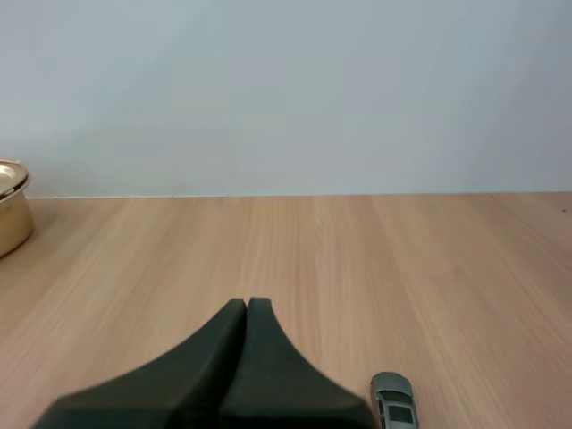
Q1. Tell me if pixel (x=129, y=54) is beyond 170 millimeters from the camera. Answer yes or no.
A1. Yes

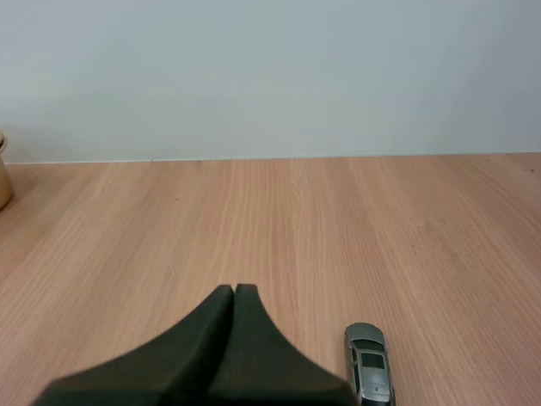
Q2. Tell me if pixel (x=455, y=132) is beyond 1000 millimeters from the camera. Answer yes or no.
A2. No

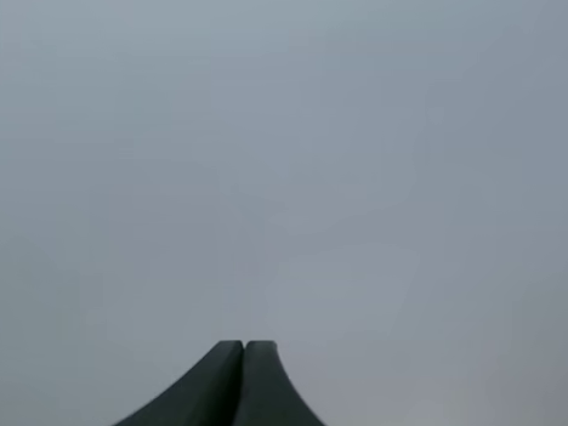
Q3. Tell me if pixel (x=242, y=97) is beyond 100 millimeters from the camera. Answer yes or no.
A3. Yes

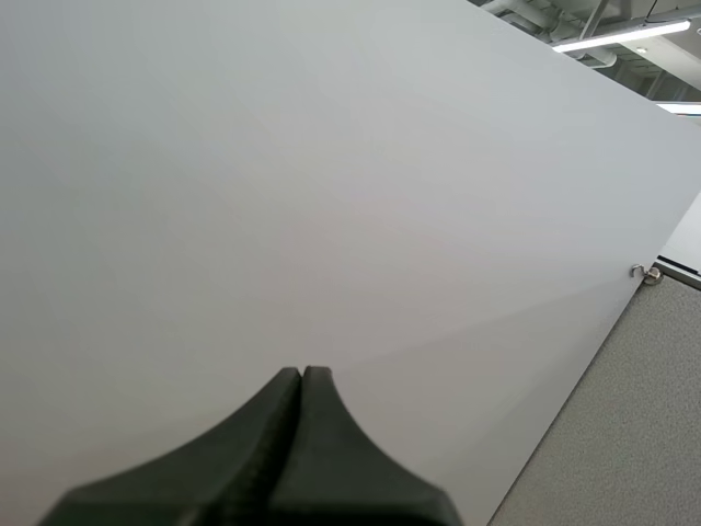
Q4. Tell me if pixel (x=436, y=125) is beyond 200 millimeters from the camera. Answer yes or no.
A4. Yes

